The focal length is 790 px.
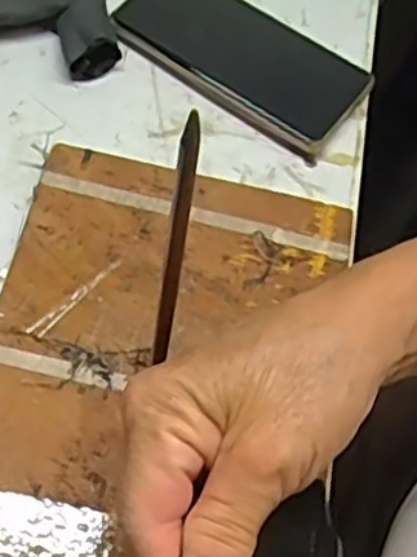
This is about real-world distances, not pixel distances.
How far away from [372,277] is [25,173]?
0.837 feet

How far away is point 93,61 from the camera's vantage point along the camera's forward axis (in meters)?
0.482

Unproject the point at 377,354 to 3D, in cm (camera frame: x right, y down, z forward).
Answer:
(5.2, 2.3, 24.9)

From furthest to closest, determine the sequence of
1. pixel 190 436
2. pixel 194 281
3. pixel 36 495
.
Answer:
pixel 194 281 → pixel 36 495 → pixel 190 436

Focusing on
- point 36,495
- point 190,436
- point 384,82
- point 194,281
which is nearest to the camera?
point 190,436

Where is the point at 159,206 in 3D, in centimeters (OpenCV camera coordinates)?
(-2.8, -4.1, 44.2)

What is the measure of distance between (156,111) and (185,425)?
0.971 feet

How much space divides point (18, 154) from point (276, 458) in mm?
292

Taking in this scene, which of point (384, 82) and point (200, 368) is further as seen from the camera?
point (384, 82)

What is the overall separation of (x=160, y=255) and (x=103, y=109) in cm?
11.6

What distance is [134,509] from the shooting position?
0.228 m

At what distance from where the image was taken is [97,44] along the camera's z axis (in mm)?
477

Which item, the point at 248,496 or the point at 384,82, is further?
the point at 384,82

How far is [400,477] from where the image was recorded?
1.446 ft

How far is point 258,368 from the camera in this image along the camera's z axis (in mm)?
236

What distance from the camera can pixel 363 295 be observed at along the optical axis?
0.256 metres

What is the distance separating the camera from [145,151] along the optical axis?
474 millimetres

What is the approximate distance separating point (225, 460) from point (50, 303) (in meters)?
0.198

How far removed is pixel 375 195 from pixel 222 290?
59.6 cm

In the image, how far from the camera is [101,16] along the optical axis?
0.491 metres

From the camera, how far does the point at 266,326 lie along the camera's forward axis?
0.244 metres

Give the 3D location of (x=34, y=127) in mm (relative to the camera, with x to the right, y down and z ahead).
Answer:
(-105, -91, 468)

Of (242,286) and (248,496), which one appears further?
(242,286)
